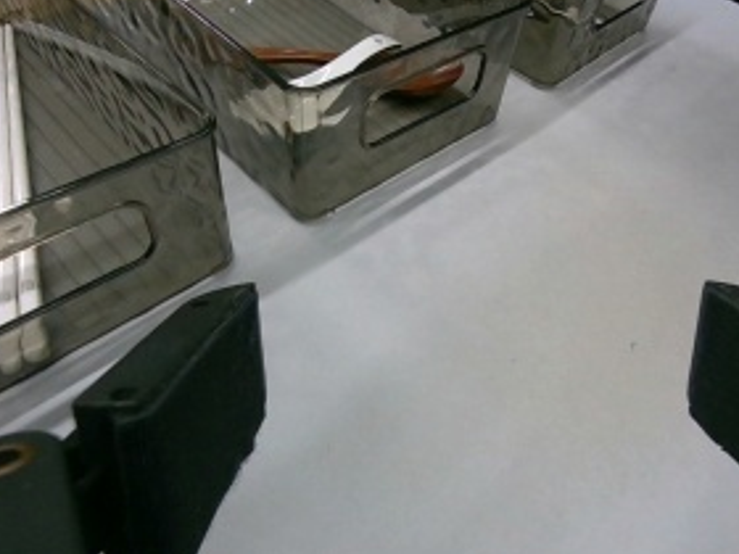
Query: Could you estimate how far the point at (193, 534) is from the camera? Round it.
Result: It's 3 in away.
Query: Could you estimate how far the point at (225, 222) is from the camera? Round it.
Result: It's 10 in away.
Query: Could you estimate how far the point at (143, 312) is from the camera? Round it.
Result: It's 10 in away.
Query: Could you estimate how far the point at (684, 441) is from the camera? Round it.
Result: It's 9 in away.
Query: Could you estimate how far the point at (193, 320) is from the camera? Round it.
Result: It's 3 in away.
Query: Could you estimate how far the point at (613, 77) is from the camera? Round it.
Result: It's 15 in away.
